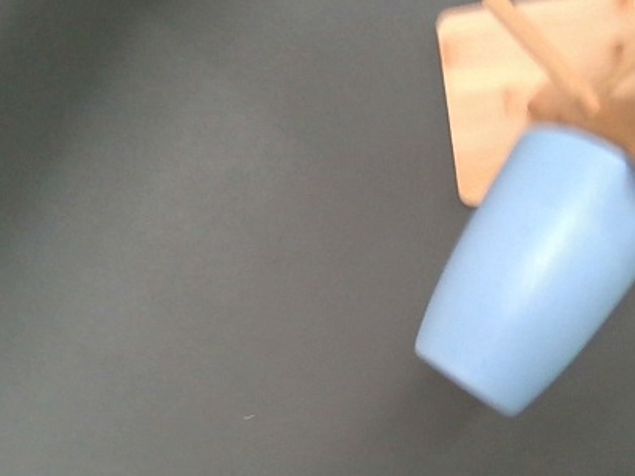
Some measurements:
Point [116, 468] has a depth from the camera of 70.5 cm.
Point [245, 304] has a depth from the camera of 61.5 cm.
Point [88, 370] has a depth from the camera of 67.5 cm.
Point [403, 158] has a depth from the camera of 54.4 cm.
